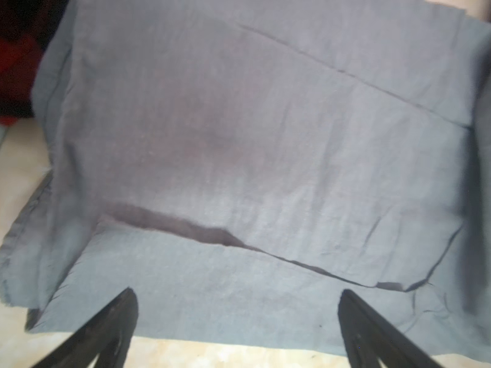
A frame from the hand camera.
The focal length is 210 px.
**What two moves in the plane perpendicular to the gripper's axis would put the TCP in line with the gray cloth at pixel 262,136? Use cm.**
right 2.5 cm; up 4.5 cm

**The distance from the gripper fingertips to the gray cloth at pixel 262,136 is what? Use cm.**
11.9 cm

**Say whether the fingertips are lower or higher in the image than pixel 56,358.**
higher

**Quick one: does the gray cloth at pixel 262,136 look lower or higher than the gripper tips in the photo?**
higher

